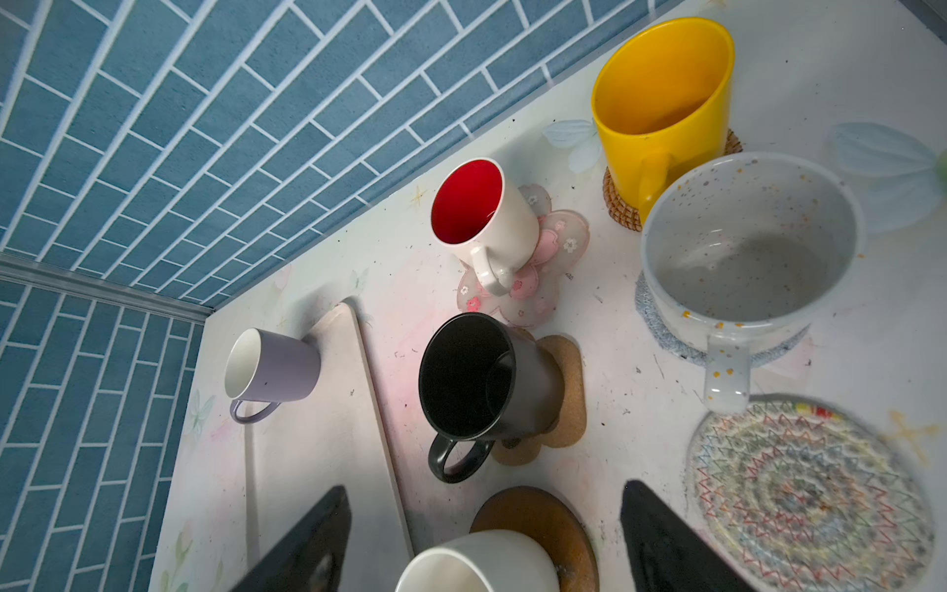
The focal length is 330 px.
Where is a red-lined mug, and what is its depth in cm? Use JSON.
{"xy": [504, 241], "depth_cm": 30.6}
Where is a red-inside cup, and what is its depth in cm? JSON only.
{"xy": [468, 196], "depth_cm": 34.5}
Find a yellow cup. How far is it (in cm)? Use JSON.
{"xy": [662, 85], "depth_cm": 24.9}
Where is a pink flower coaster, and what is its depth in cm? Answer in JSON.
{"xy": [528, 307], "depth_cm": 33.5}
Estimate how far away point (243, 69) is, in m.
0.383
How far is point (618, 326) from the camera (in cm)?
28.6
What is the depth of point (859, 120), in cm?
23.9
